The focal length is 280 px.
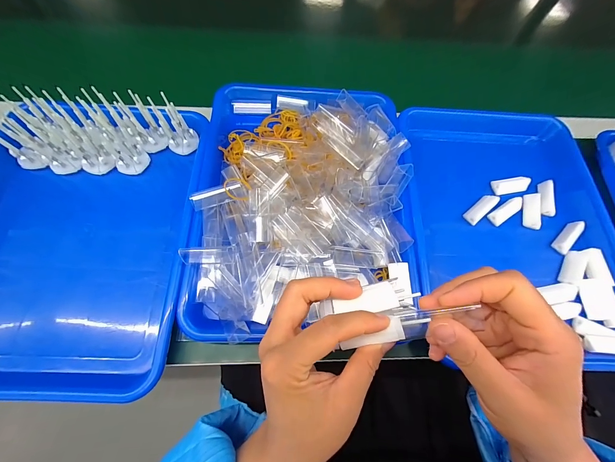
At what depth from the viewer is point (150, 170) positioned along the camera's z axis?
1.189 ft

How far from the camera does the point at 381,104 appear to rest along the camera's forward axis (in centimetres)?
39.4

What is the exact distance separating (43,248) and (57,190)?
0.077m

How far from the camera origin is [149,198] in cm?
35.6

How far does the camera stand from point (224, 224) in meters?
0.305

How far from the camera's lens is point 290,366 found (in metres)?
0.162

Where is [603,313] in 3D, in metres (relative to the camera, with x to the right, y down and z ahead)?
(0.336, 0.094, 0.318)

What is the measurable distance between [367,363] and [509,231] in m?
0.299

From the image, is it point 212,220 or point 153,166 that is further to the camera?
point 153,166

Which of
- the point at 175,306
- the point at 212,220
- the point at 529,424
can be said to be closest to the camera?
the point at 529,424

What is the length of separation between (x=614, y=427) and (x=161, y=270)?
31.41 inches

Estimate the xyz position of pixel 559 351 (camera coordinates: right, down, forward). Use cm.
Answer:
(13.8, 6.6, 15.3)

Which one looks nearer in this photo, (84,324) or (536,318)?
(536,318)

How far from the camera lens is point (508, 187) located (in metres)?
0.367

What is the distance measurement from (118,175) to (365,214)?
1.034 ft

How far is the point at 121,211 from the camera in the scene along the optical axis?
1.131 feet

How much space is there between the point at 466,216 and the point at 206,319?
33.0 cm

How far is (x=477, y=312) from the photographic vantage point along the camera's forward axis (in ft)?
0.655

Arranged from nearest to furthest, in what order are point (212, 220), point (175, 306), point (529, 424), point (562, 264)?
point (529, 424) < point (175, 306) < point (212, 220) < point (562, 264)

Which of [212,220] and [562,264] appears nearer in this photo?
[212,220]

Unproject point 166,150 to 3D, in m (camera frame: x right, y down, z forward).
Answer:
(-0.186, -0.107, 0.370)

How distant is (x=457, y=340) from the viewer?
0.552 feet

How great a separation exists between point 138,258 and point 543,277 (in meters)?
0.479
